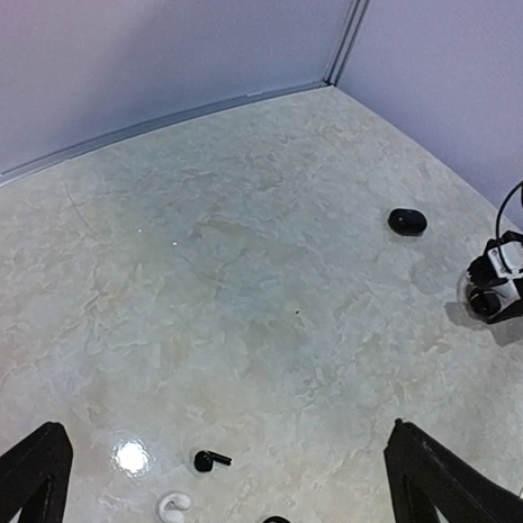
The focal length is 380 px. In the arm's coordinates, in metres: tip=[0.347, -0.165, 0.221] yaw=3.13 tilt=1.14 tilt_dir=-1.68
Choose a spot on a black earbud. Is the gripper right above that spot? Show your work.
Black earbud: pixel (205, 458)
Where the gripper would land: (167, 497)
Gap right in the picture ≈ 0.029 m
Gap up in the picture ≈ 0.034 m
Picture right, in the arm's axes = (cos(yaw), sin(yaw)) = (cos(3.13), sin(3.13)) = (-1.000, 0.012)
Picture up, in the arm's axes = (-sin(yaw), cos(yaw)) = (-0.012, -1.000)
Move = gap right × picture right + gap up × picture up = 0.029 × (-1.000, 0.012) + 0.034 × (-0.012, -1.000) = (-0.029, -0.034) m
Goal = tip + move = (0.347, -0.165) + (-0.029, -0.034) = (0.318, -0.199) m
Length of the move = √((-0.029)² + (-0.034)²) = 0.045 m
Lined up (within 0.02 m)? 0.045 ≥ 0.02, so no
